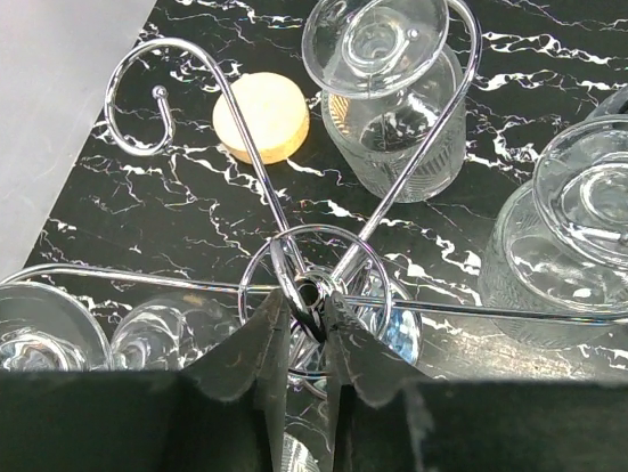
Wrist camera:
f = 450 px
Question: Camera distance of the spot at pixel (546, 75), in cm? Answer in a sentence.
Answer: Its depth is about 52 cm.

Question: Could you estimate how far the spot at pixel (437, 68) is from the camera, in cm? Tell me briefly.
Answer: About 17 cm.

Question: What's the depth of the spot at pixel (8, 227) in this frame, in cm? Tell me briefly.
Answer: Around 51 cm.

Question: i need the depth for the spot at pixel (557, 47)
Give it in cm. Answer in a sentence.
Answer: The depth is 52 cm.

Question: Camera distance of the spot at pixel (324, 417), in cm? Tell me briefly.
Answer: Roughly 45 cm.

